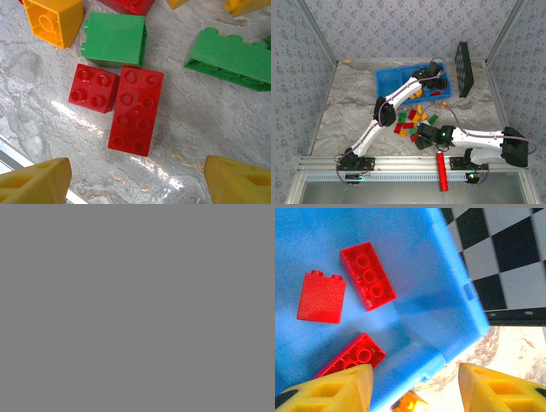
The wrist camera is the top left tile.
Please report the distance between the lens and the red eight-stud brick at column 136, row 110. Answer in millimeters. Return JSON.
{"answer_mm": 122}
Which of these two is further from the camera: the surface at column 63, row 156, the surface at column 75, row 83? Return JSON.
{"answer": "surface at column 63, row 156"}
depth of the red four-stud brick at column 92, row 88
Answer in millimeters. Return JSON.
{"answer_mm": 126}
